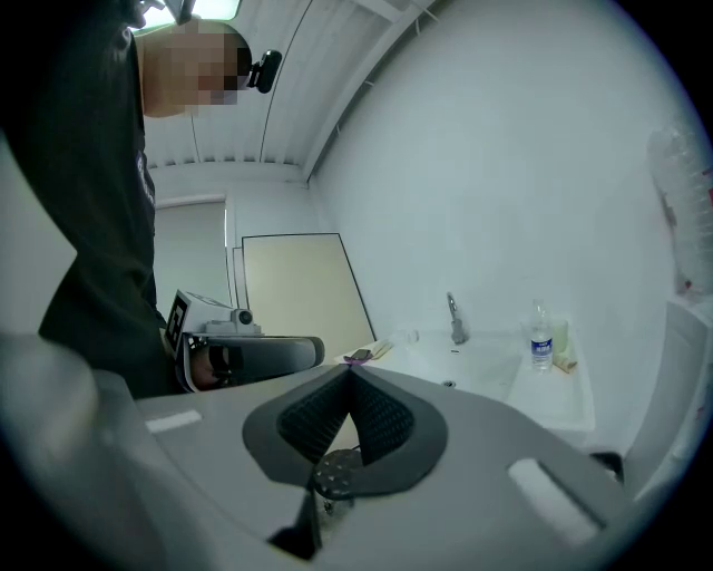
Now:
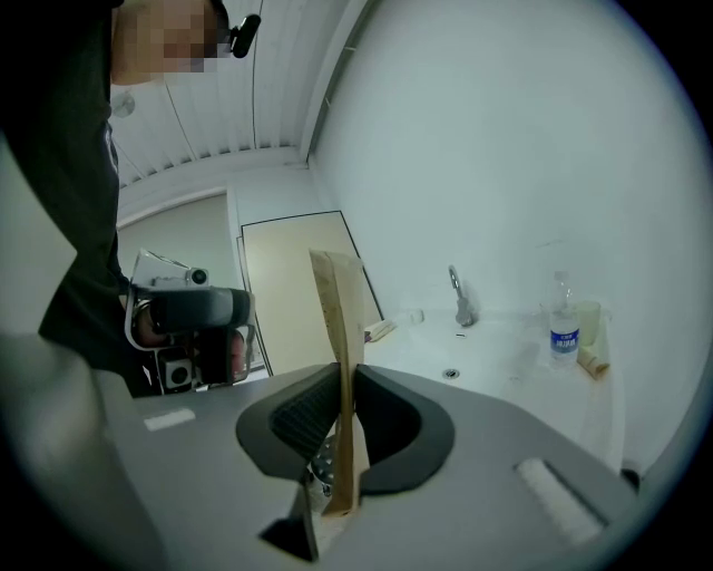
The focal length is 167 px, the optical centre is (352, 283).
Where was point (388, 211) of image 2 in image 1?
[389, 240]
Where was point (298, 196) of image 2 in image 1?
[297, 215]
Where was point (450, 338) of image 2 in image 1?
[445, 354]
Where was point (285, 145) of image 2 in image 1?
[289, 163]
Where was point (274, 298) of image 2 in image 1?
[271, 313]
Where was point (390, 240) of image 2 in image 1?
[389, 266]
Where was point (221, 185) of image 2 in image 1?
[220, 192]
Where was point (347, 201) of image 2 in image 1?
[346, 225]
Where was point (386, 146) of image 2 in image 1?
[392, 182]
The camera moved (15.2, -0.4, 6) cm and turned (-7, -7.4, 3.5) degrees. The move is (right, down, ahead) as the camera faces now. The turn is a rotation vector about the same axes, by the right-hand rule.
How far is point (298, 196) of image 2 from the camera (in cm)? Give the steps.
Match in image 1: (297, 215)
Lens distortion: too large to triangulate
Depth ≈ 174.6 cm
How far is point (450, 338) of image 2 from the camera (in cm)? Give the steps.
Match in image 1: (445, 354)
Lens distortion: too large to triangulate
Depth ≈ 64.2 cm
